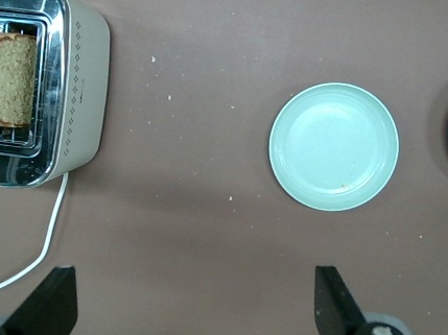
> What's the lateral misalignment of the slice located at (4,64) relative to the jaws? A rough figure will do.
Left by 23 centimetres
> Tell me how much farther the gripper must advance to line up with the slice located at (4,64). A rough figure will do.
29 centimetres
